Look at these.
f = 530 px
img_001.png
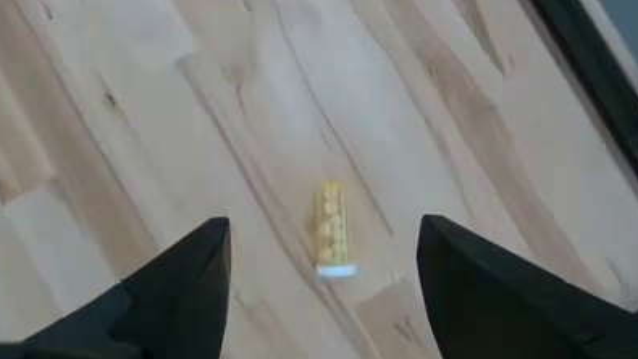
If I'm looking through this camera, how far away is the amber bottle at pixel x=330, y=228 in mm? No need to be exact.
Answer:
369 millimeters.
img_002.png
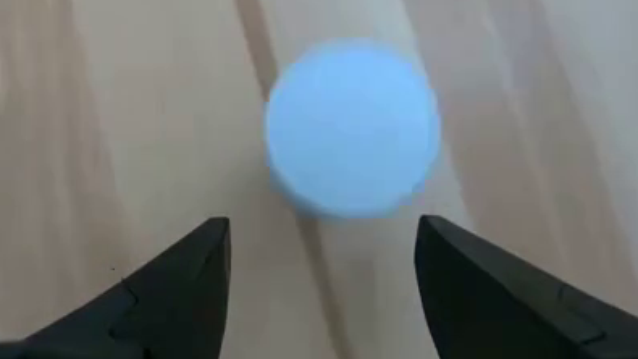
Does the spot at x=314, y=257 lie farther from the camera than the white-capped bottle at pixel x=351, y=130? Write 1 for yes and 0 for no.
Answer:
1
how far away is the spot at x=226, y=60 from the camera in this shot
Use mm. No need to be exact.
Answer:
141 millimeters.
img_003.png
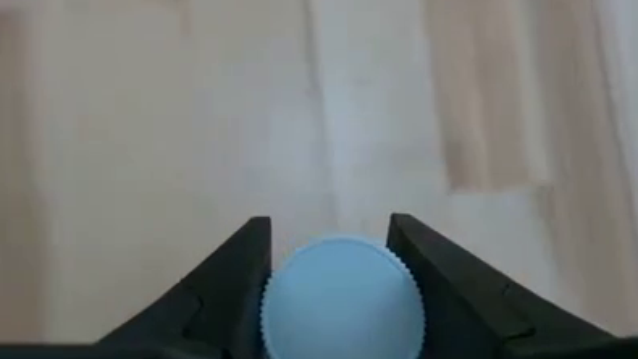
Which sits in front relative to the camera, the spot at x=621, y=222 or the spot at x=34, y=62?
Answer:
The spot at x=34, y=62.
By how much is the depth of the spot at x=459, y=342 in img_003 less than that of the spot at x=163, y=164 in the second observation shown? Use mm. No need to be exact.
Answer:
64 millimeters.
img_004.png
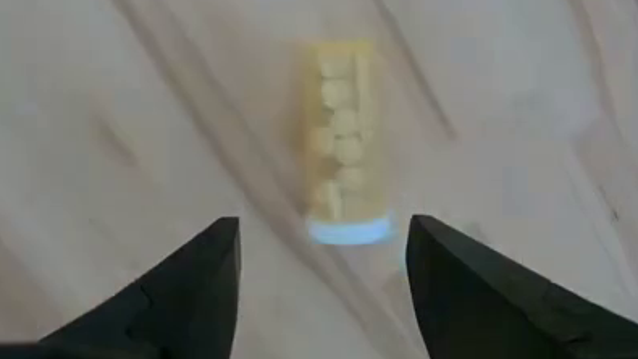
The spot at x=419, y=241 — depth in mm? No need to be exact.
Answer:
98 millimeters.
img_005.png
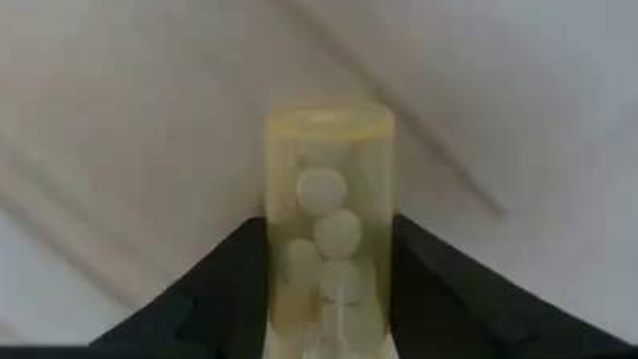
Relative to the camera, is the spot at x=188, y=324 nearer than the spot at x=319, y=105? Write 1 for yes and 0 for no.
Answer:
1
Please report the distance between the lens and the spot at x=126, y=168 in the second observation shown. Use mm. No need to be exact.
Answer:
138 millimeters.
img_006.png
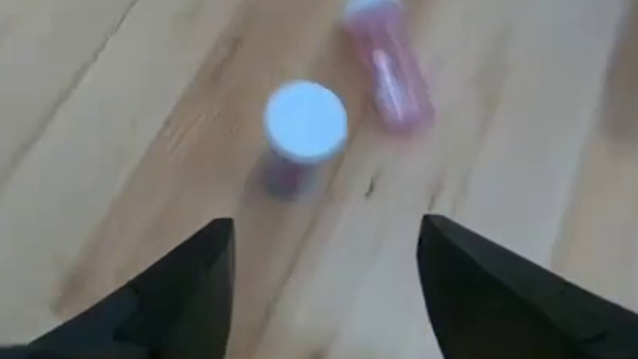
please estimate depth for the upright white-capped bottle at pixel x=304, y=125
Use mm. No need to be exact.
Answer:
168 millimeters.
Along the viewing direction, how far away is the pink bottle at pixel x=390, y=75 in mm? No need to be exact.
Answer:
237 millimeters.
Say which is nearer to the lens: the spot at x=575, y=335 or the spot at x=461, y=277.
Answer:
The spot at x=575, y=335.
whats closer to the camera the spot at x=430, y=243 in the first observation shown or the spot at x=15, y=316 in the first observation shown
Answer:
The spot at x=430, y=243 in the first observation shown.
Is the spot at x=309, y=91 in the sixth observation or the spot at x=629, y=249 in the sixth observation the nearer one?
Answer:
The spot at x=309, y=91 in the sixth observation.
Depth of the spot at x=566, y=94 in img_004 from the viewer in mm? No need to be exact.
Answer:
192 millimeters.
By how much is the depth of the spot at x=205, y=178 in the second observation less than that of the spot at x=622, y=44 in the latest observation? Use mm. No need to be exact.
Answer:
130 millimeters.
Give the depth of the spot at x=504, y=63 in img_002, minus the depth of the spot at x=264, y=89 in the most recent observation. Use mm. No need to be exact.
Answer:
-90 millimeters.
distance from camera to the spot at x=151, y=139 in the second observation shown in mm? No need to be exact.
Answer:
138 millimeters.
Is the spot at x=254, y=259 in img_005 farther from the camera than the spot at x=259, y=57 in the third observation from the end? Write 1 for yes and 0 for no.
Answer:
0
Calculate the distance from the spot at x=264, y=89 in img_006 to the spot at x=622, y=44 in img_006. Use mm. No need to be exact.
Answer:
182 millimeters.
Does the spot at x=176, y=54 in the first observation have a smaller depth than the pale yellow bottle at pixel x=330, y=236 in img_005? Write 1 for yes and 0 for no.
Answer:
0
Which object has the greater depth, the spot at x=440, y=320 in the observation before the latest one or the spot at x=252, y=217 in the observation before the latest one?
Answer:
The spot at x=252, y=217 in the observation before the latest one.
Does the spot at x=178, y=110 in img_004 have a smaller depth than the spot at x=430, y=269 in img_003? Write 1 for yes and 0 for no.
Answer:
0
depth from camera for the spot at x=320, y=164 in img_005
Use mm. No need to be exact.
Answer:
90 millimeters.
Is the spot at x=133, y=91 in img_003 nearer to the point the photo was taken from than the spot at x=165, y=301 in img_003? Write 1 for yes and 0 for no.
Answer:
0
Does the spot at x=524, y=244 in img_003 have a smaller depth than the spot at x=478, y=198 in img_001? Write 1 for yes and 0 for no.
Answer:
1
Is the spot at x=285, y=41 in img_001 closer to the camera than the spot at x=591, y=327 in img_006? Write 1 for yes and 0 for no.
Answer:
0
